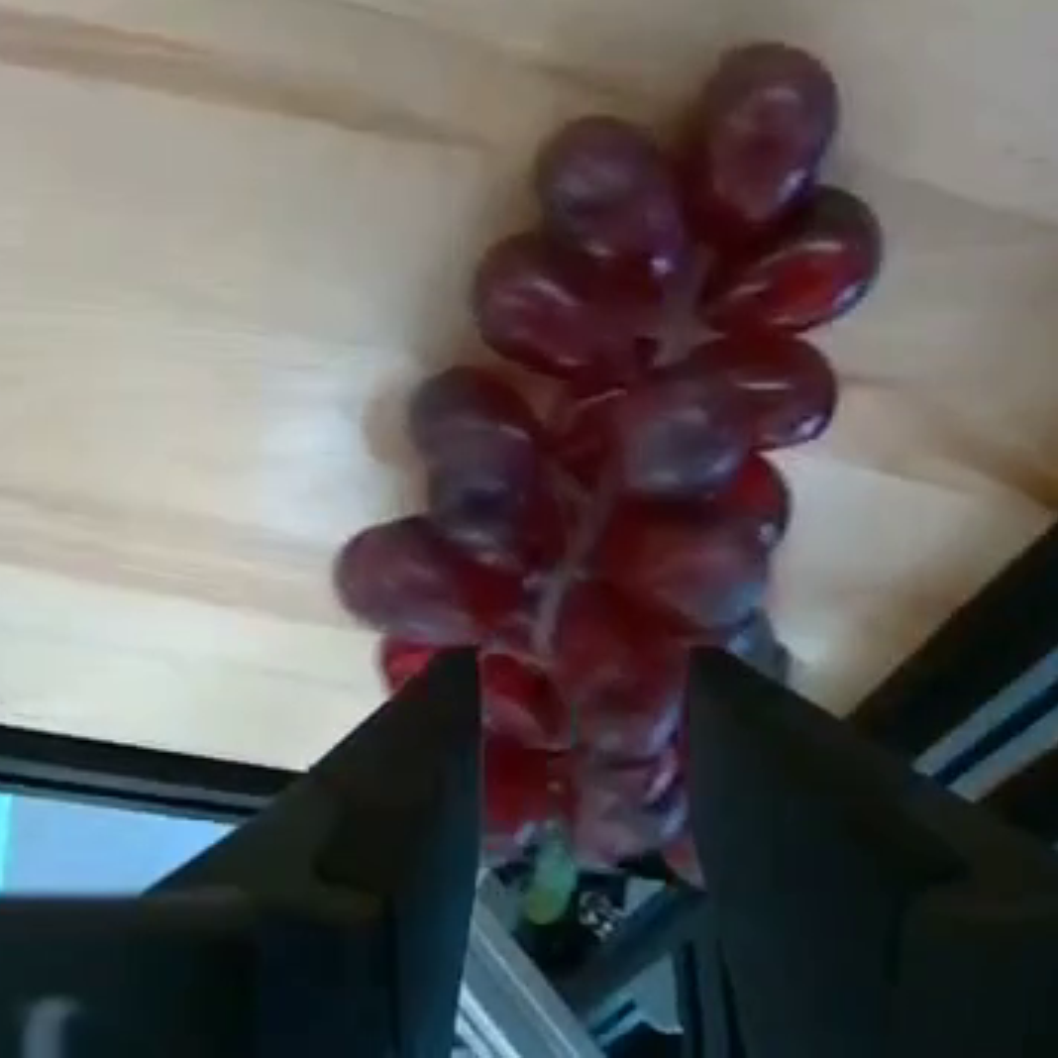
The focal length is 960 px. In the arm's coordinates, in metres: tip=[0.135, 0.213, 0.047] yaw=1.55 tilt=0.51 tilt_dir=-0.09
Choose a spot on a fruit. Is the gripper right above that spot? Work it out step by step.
Fruit: pixel (792, 286)
Going straight down, the gripper lands at: (589, 461)
Offset right in the image ≈ 0.024 m
Offset up in the image ≈ 0.023 m
Image right, in the arm's axes = (cos(yaw), sin(yaw)) = (cos(1.55), sin(1.55)) = (0.021, 1.000)
Image up, in the arm's axes = (-sin(yaw), cos(yaw)) = (-1.000, 0.021)
Move = offset right · image right + offset up · image up = 0.024 · (0.021, 1.000) + 0.023 · (-1.000, 0.021) = (-0.022, 0.024) m
Goal = tip + move = (0.135, 0.213) + (-0.022, 0.024) = (0.113, 0.237) m
Length of the move = √((-0.022)² + 0.024²) = 0.033 m
Lined up (within 0.02 m)? 0.033 ≥ 0.02, so no
